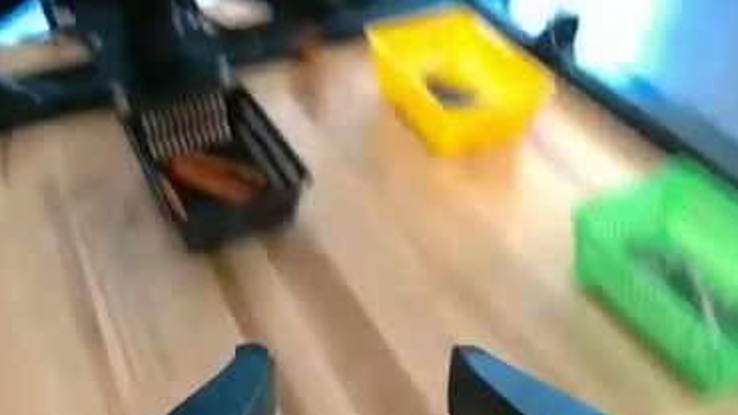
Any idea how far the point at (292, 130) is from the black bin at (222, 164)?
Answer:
~3.4 inches
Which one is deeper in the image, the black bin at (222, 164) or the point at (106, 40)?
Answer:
the point at (106, 40)
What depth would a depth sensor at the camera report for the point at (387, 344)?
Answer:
~17.2 inches
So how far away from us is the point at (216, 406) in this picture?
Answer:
~3.0 inches
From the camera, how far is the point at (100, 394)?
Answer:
~15.6 inches
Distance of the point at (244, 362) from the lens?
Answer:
~3.7 inches
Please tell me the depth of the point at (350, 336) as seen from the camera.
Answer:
~17.4 inches
